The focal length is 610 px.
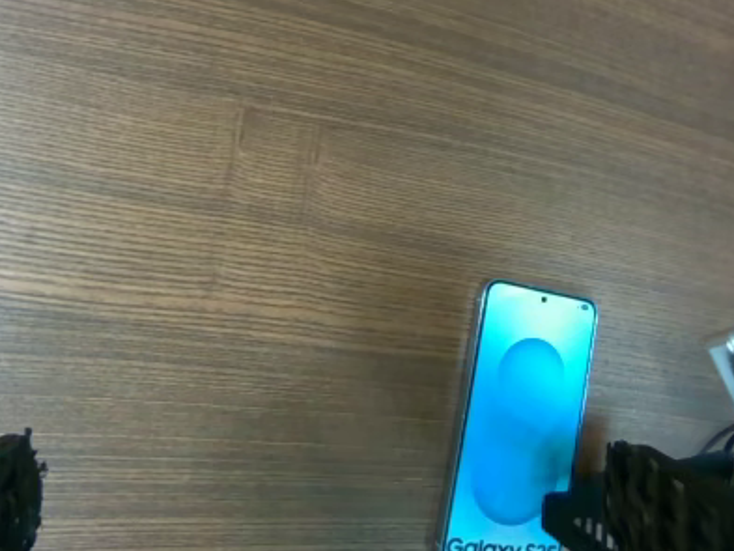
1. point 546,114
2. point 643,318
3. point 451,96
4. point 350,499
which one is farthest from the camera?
point 643,318

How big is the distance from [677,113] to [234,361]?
0.29 meters

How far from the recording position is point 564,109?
0.34 m

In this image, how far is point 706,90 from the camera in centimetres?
37.6

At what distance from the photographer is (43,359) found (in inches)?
9.45

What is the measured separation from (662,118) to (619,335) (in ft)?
0.43

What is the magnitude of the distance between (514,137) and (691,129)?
0.416 feet

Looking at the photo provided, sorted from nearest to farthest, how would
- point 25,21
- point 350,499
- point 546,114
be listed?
point 25,21
point 350,499
point 546,114

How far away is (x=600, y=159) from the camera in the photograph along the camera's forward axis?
34.5 cm

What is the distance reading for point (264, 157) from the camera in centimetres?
27.5

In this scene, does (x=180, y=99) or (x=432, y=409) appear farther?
(x=432, y=409)

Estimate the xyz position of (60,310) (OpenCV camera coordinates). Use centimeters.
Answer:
(-12.6, 1.5, 24.2)

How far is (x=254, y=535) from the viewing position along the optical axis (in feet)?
0.89

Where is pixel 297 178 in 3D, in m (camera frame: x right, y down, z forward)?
(-0.033, -0.045, 0.280)

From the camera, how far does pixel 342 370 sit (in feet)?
0.94

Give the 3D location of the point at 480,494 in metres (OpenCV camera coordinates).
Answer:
(0.056, 0.108, 0.305)

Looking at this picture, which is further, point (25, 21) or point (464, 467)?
point (464, 467)

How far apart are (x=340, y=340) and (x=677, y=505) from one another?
21.1cm

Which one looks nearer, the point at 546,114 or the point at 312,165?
the point at 312,165

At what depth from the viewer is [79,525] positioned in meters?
0.24

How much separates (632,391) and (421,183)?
0.17m

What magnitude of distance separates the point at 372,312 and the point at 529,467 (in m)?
0.11

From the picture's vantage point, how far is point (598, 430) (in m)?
0.34
